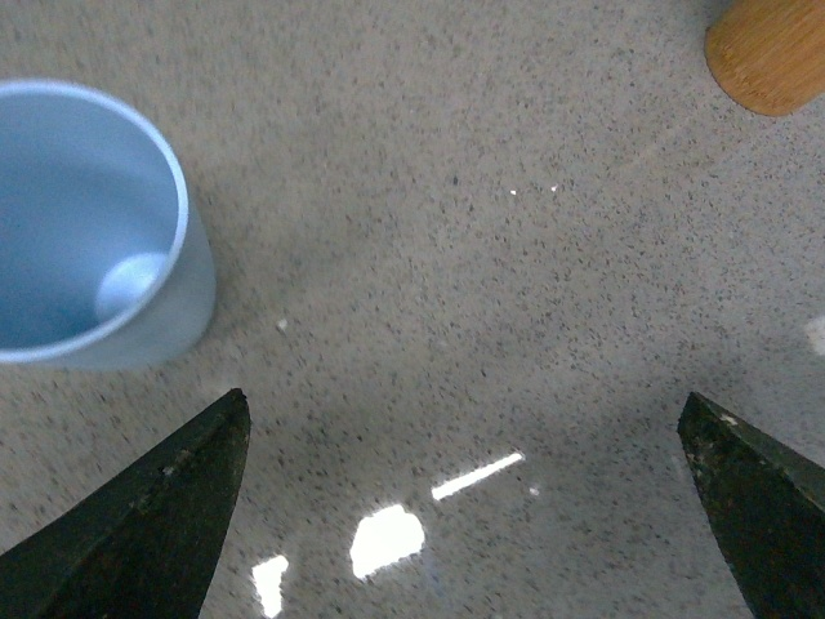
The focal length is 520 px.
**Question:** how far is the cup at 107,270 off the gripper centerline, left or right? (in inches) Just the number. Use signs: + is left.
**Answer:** 5.8

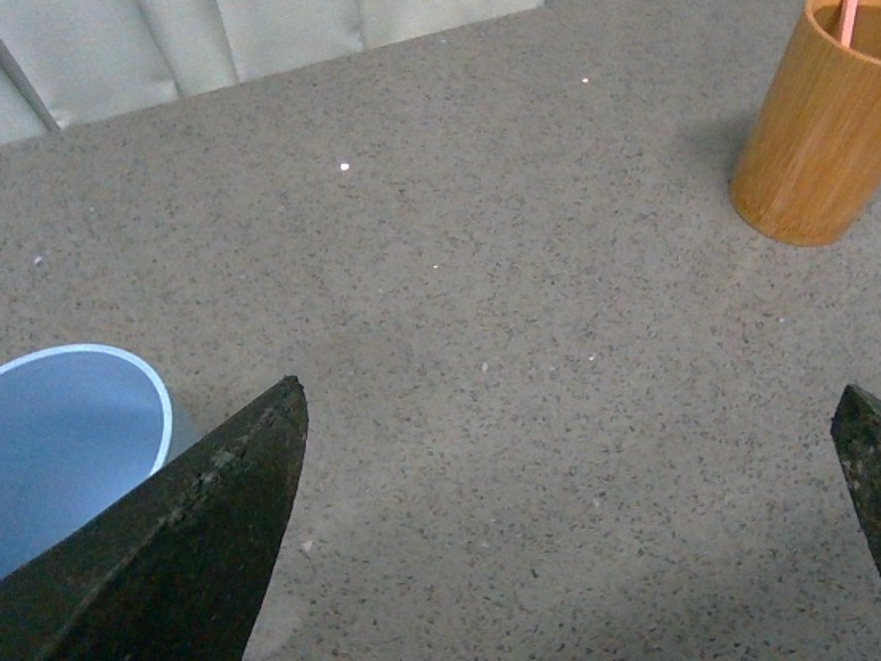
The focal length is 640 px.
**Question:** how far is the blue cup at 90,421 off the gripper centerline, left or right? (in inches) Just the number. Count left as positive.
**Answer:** 6.7

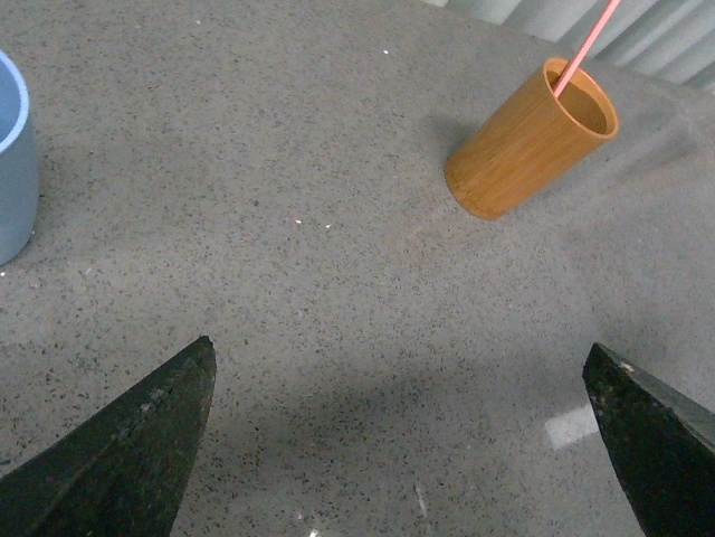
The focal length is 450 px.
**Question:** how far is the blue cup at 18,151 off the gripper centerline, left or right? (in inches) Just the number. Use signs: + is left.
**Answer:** 5.7

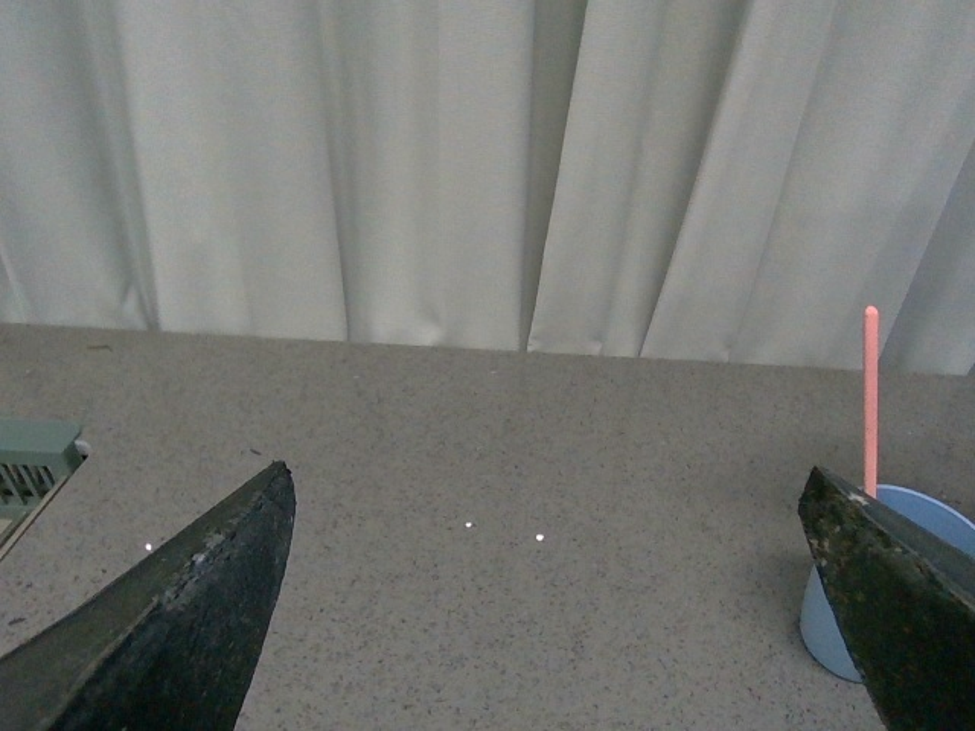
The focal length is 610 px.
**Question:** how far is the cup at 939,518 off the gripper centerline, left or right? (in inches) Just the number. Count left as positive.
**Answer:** -10.0

